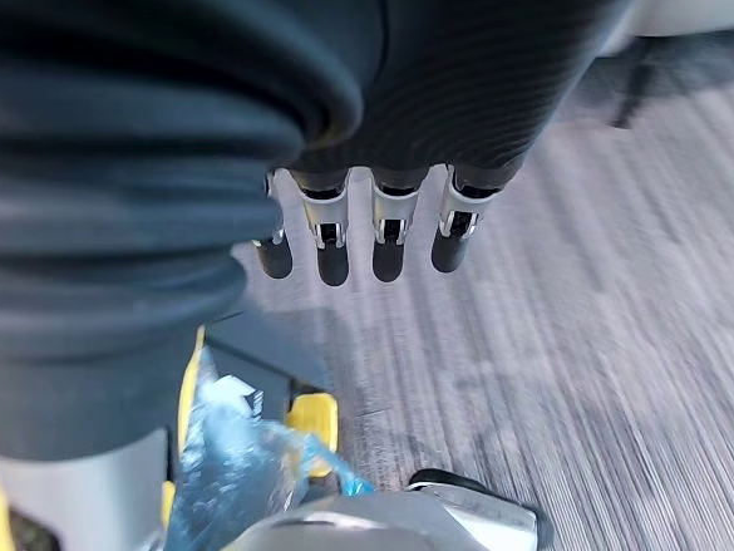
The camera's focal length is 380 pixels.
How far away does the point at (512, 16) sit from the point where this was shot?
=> Approx. 0.052 m.
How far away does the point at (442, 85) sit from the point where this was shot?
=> Approx. 0.064 m.
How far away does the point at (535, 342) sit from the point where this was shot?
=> Approx. 0.576 m.
